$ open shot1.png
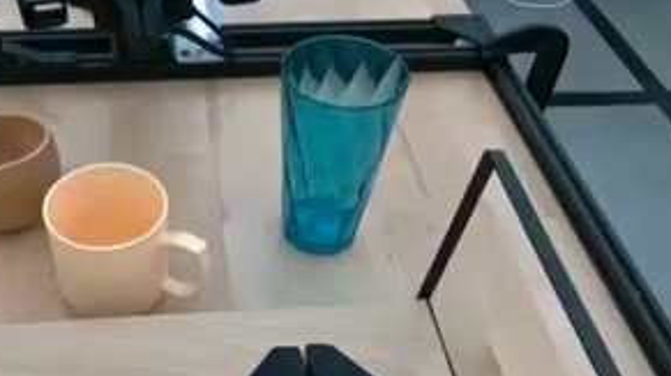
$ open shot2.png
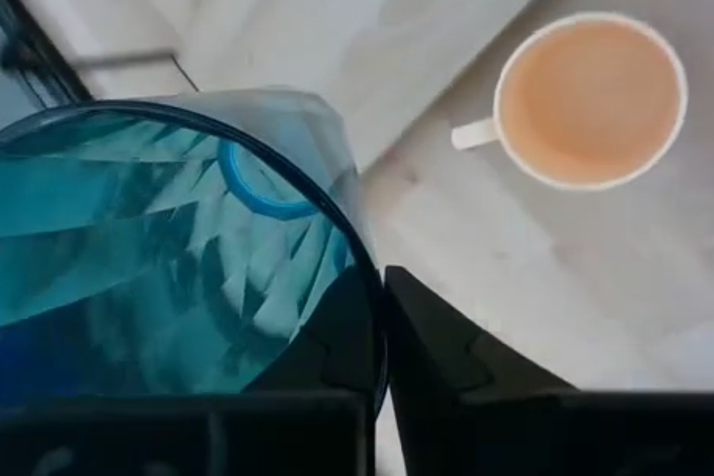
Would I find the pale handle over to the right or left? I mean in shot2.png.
right

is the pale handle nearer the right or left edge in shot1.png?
left

